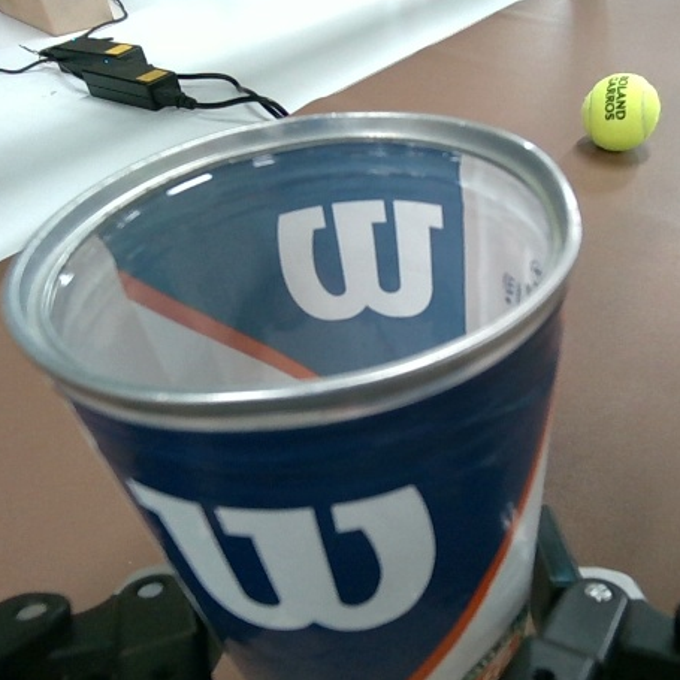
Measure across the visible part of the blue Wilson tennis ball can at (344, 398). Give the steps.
Physical size: about 6.6 cm
Opposite edges: (68, 398), (549, 398)
Apparent size = 549 - 68 = 481 px
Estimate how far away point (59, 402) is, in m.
0.326
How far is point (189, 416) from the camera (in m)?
0.066
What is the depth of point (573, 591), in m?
0.113
